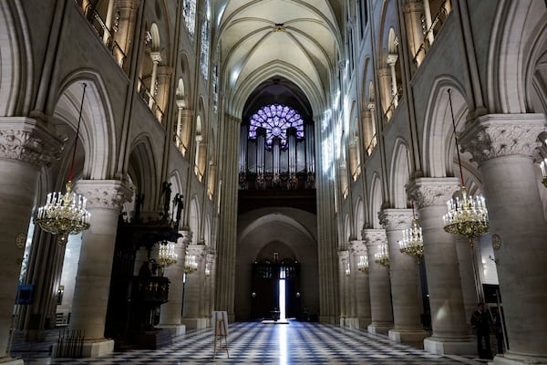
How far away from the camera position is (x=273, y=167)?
34125 millimetres

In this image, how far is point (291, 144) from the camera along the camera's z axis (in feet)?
115

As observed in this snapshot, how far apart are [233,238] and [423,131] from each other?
1939 centimetres

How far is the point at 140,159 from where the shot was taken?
13703 mm

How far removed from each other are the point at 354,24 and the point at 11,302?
19213 millimetres

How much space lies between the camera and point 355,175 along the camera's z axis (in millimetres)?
21250

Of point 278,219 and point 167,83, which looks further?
point 278,219

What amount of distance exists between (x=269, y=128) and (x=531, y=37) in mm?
29158

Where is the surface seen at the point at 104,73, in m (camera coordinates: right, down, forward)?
(-3.90, -2.51, 9.54)

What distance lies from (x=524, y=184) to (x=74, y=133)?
1482 centimetres

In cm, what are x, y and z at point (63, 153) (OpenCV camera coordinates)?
(-821, -112, 1617)

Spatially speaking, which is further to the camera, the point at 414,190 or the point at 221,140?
the point at 221,140

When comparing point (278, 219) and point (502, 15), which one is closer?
point (502, 15)

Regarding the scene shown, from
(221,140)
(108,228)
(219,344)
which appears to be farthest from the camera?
(221,140)

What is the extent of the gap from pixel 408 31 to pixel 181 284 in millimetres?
11871

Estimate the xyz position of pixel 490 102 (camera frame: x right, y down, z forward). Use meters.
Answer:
(3.75, -1.38, 7.14)

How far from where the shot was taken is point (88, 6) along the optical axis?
10578 millimetres

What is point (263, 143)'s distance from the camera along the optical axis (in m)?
35.1

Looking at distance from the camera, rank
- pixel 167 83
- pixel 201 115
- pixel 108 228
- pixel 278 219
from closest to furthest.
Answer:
pixel 108 228
pixel 167 83
pixel 201 115
pixel 278 219

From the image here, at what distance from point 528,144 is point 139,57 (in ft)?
31.8

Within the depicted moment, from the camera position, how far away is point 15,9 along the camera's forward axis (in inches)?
255

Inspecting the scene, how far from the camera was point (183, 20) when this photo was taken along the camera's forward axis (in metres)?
16.7

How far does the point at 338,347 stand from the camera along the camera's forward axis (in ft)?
36.3
